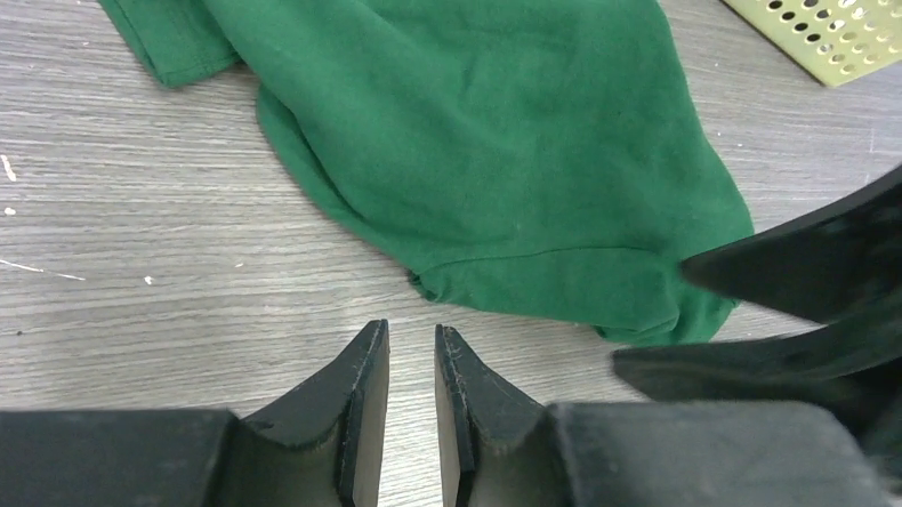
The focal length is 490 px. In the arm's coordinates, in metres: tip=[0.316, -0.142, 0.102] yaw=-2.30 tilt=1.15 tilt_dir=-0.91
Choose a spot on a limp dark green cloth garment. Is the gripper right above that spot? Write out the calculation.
Limp dark green cloth garment: at (480, 125)
Going straight down, the gripper lands at: (340, 356)
Offset right in the picture ≈ 0.048 m
Offset up in the picture ≈ 0.101 m
Picture right, in the arm's axes = (cos(yaw), sin(yaw)) = (cos(-2.30), sin(-2.30)) = (-0.666, -0.746)
Picture up, in the arm's axes = (-sin(yaw), cos(yaw)) = (0.746, -0.666)
Move = offset right · picture right + offset up · picture up = 0.048 · (-0.666, -0.746) + 0.101 · (0.746, -0.666) = (0.043, -0.103) m
Goal = tip + move = (0.316, -0.142) + (0.043, -0.103) = (0.359, -0.245) m
Length of the move = √(0.043² + (-0.103)²) = 0.112 m
Lined up (within 0.02 m)? 0.112 ≥ 0.02, so no
